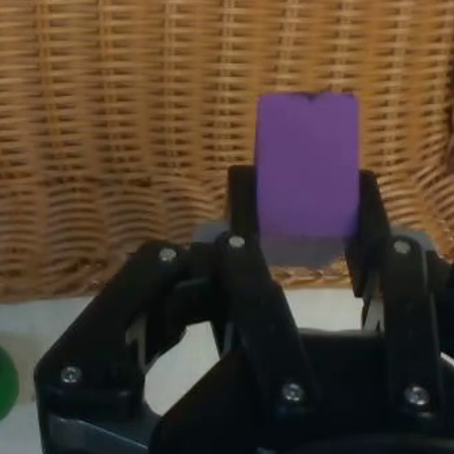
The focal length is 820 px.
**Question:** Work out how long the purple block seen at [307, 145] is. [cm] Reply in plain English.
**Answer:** At full length, the purple block seen at [307, 145] measures close to 4.4 centimetres.

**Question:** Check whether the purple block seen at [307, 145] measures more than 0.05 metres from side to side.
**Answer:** No

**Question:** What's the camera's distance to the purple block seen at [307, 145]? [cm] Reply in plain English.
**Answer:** The purple block seen at [307, 145] appears at a camera distance of 21.1 centimetres.

